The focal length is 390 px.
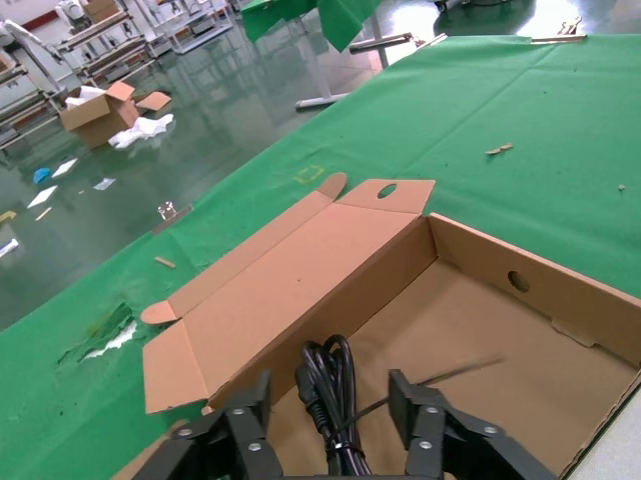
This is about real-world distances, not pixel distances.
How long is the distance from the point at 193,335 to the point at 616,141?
1.581 feet

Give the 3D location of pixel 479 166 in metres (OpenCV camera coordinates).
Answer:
(0.188, -0.084, 0.457)

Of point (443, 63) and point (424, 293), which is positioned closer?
point (424, 293)

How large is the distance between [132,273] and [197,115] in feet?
11.142

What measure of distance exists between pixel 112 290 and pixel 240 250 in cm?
20.2

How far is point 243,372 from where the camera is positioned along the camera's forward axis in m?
0.301

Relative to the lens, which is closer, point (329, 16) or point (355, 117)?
point (355, 117)

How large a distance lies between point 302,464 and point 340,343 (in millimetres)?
90

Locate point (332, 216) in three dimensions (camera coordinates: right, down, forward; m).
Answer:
(0.017, -0.026, 0.471)

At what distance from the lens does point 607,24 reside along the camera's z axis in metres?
2.154

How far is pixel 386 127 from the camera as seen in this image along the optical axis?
602mm

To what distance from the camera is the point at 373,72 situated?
2917mm

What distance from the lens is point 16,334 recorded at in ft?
1.817

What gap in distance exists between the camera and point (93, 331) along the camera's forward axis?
1.620 ft

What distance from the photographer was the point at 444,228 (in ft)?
1.111

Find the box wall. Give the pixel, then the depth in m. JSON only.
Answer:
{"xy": [541, 283], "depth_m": 0.277}

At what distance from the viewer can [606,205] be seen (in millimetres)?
354

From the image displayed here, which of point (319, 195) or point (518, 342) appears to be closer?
point (518, 342)

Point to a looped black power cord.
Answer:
(328, 369)
